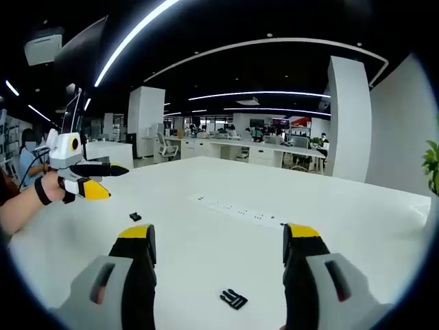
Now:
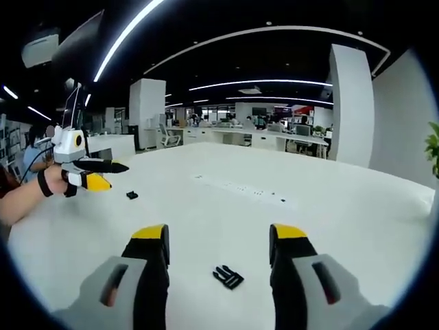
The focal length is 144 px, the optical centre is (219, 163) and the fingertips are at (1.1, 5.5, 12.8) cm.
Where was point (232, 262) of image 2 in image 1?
[236, 286]
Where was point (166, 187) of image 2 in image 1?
[167, 209]
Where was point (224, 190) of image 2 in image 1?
[226, 214]
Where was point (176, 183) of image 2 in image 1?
[177, 204]
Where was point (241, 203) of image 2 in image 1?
[242, 228]
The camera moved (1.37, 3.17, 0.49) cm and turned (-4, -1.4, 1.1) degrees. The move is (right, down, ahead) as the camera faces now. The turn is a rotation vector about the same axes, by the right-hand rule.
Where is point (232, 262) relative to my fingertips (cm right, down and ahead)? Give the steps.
Match in image 1: (236, 286)
Lens distortion: too large to triangulate
Estimated depth: about 13.8 cm
Right of the camera: about 1.5 cm
Down from the camera: about 11.4 cm
Offset = (right, down, depth) - fingertips = (1.5, 11.4, 13.8) - (1.1, 5.5, 12.8) = (0.4, 5.9, 1.0) cm
Between the fingers? no
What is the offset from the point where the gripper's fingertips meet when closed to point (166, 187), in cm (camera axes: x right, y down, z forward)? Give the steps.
Match in image 1: (167, 209)
Lens distortion: too large to triangulate
Estimated depth: about 33.1 cm
Right of the camera: about -12.8 cm
Down from the camera: about 5.7 cm
Offset = (right, down, depth) - fingertips = (-12.8, 5.7, 33.1) - (1.1, 5.5, 12.8) = (-13.9, 0.2, 20.3) cm
Between the fingers? no
